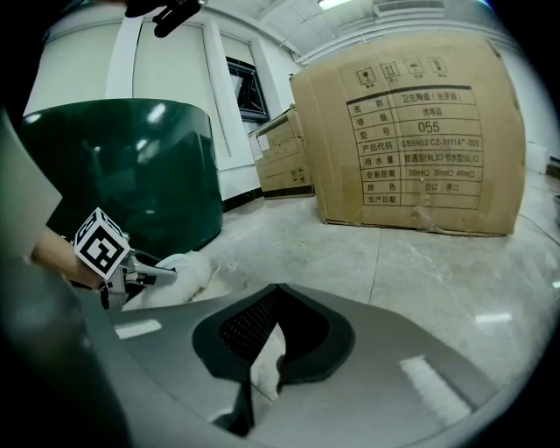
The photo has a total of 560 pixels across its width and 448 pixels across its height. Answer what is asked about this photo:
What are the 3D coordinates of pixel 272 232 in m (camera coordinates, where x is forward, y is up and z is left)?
(0.444, -0.037, 0.017)

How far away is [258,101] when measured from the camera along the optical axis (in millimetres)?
1485

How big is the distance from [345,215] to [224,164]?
996mm

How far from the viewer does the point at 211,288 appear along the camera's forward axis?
250 millimetres

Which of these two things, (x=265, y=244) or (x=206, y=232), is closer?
(x=265, y=244)

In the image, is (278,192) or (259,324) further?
(278,192)

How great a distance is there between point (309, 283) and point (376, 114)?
35.1cm

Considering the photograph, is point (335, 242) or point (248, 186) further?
point (248, 186)

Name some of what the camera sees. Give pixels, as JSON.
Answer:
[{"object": "bathtub", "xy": [122, 166]}]

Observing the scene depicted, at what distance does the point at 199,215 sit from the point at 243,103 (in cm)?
198.8

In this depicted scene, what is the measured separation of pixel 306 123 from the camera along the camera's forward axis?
0.29 m

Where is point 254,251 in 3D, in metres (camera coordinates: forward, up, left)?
(0.357, -0.083, 0.065)

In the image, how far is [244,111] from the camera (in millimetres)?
1331

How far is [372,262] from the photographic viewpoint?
0.682ft

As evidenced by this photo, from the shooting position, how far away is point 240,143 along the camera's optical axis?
1042 millimetres

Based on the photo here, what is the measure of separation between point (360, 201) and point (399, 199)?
9.0cm

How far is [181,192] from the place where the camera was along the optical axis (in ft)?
1.19

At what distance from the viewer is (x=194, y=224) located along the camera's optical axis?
1.381 feet
